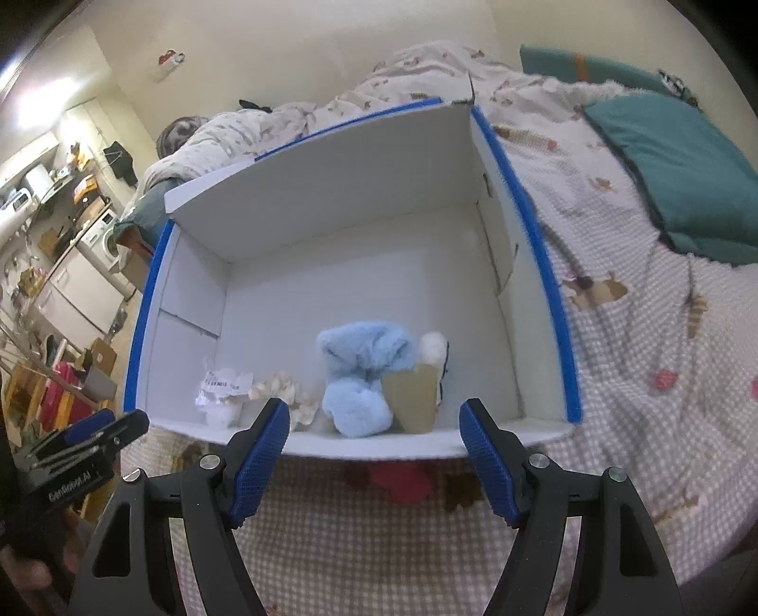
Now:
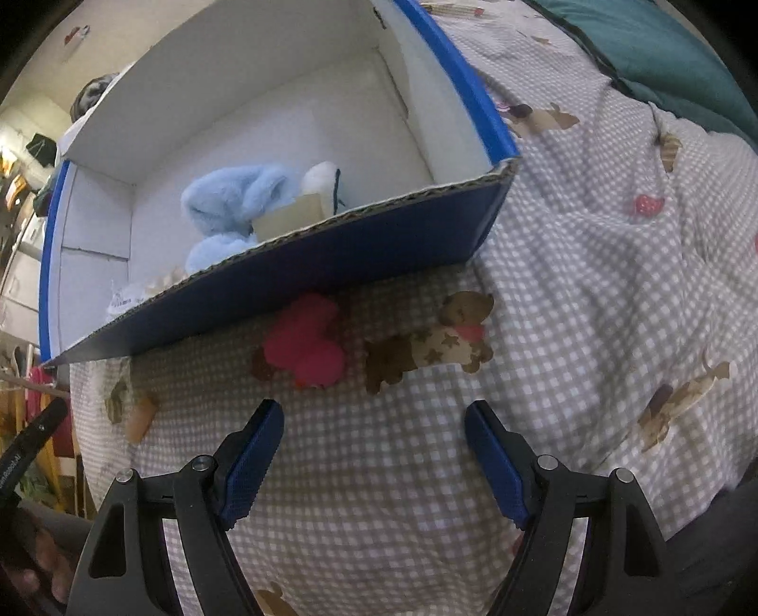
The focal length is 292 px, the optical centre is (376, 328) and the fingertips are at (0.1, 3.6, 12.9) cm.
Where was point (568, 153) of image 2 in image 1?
[615, 325]
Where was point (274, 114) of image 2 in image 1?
[385, 253]
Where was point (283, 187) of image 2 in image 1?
[405, 348]
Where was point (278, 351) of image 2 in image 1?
[384, 479]
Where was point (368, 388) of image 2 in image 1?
[445, 507]
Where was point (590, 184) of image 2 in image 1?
[626, 355]
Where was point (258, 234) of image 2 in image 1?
[384, 390]
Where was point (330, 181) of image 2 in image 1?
[443, 355]
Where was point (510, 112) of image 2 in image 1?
[576, 282]
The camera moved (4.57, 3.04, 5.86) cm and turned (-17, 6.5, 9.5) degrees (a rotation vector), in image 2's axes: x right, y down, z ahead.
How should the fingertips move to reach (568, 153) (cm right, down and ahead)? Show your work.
Match in image 1: (615, 325)
Lens distortion: too large to triangulate
Depth: about 14.8 cm
Right of the camera: about 13.9 cm
Down from the camera: about -12.7 cm
Offset = (right, down, depth) - fingertips = (13.9, -12.7, 14.8) - (0.1, 3.6, 12.9) = (13.8, -16.3, 1.9) cm
Is that point where the fingertips would close? no
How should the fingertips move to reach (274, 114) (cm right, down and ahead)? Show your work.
Match in image 1: (385, 253)
Lens distortion: too large to triangulate
Depth: about 19.0 cm
Right of the camera: about -8.9 cm
Down from the camera: about -18.4 cm
Offset = (right, down, depth) - fingertips = (-8.9, -18.4, 19.0) - (0.1, 3.6, 12.9) = (-9.0, -22.0, 6.1) cm
Is that point where the fingertips would close? no
